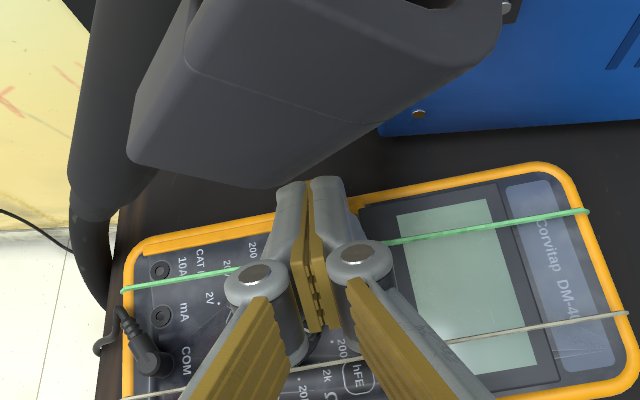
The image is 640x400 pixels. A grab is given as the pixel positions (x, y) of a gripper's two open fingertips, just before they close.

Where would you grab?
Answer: [[111, 373], [174, 310]]

